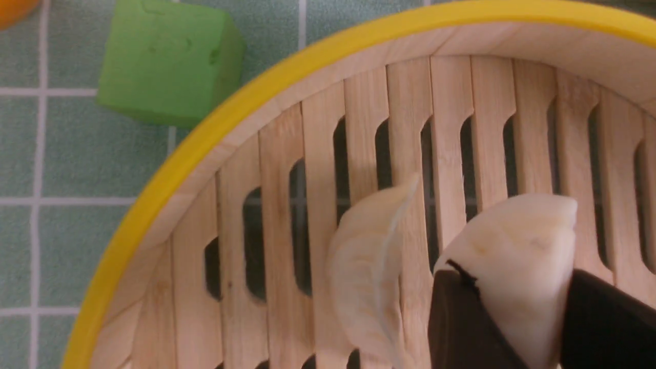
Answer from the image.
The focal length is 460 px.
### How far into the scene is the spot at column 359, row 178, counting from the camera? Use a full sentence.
The distance between the lens and the spot at column 359, row 178 is 15.2 cm.

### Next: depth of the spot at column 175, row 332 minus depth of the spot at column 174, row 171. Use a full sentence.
The front-to-back separation from the spot at column 174, row 171 back to the spot at column 175, row 332 is 2.8 cm.

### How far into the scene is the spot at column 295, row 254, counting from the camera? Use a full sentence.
Seen from the camera, the spot at column 295, row 254 lies at a depth of 15.0 cm.

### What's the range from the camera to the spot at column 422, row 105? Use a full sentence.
Relative to the camera, the spot at column 422, row 105 sits at a depth of 15.5 cm.

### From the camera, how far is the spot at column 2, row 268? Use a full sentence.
The spot at column 2, row 268 appears at a camera distance of 17.4 cm.

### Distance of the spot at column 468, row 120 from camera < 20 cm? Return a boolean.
True

